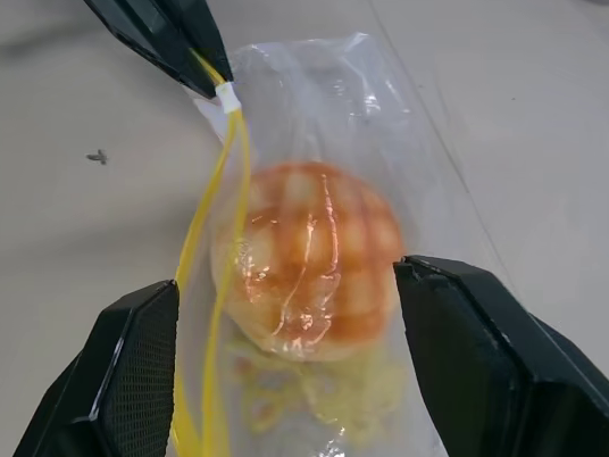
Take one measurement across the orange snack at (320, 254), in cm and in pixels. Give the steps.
Physical size: about 8.0 cm
Opposite edges: (300, 359), (338, 169)
Size in pixels = sqrt((338 - 300)^2 + (359 - 169)^2) = 194 px
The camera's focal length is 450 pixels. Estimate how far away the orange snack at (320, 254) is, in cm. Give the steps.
Depth = focal length * physical size / size in pixels = 450 * 8.0 / 194 = 18.6 cm
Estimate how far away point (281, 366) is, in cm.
18.9
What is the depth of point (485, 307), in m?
0.07
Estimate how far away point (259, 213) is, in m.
0.17
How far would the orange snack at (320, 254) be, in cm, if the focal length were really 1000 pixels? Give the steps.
Depth = focal length * physical size / size in pixels = 1000 * 8.0 / 194 = 41.2 cm
